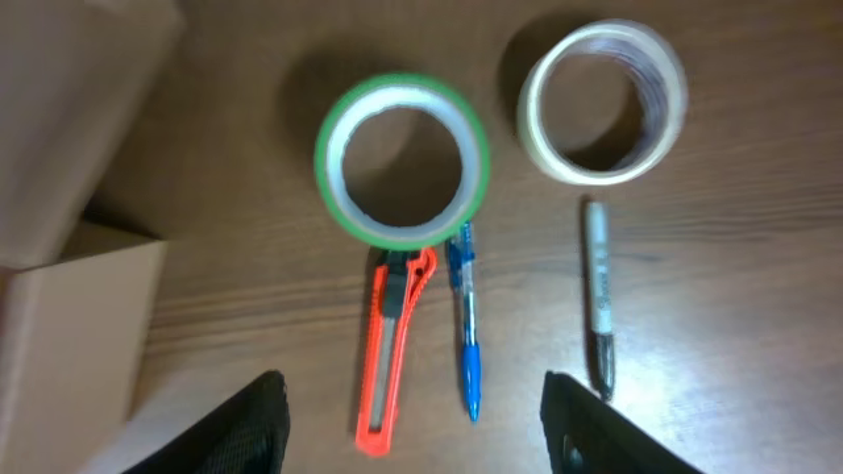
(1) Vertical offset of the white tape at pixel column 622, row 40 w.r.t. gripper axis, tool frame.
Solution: Up 7.2 centimetres
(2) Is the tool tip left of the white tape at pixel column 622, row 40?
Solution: Yes
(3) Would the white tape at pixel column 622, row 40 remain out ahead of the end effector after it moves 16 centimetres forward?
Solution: Yes
